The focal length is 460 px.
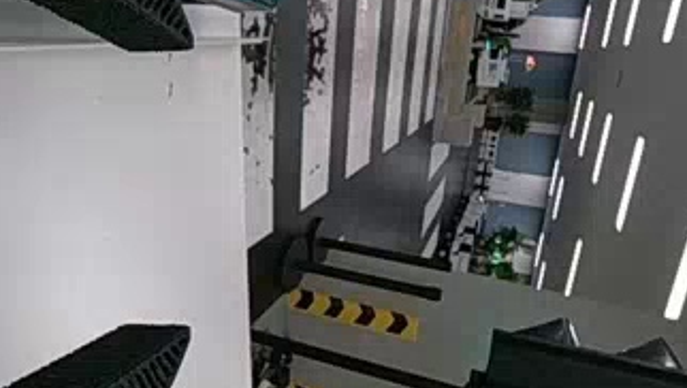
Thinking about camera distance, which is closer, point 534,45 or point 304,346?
point 304,346

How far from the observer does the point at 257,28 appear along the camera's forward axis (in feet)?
6.570

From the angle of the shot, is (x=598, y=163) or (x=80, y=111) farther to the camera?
(x=598, y=163)

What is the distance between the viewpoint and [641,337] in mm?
2521

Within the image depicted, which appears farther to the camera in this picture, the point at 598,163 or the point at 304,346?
the point at 598,163

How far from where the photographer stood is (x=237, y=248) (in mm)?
710

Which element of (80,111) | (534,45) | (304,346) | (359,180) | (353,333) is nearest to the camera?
(80,111)

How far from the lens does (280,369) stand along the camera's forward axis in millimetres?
2755

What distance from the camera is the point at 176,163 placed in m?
0.551

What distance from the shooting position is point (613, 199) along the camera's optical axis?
644.0 cm

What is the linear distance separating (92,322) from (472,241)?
10.691m

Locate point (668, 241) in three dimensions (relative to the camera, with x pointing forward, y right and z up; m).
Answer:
(4.142, 3.037, -0.450)

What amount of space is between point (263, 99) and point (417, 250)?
5365 millimetres

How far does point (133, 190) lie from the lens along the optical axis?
49.6 cm

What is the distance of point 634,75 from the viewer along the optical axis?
6.487 m

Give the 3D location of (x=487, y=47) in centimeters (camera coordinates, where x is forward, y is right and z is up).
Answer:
(850.6, 270.9, 275.0)

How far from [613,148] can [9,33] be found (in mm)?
8039

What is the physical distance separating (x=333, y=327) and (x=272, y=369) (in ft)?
1.379

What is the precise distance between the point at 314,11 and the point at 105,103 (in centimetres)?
222.1

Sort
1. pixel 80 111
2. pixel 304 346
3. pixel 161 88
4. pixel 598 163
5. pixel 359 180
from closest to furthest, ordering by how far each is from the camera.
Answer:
pixel 80 111
pixel 161 88
pixel 304 346
pixel 359 180
pixel 598 163

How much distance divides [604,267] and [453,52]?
3743 millimetres

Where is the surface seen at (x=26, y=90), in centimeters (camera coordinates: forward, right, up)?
(37.2, -24.8, 8.2)

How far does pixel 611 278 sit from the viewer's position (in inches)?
227.43
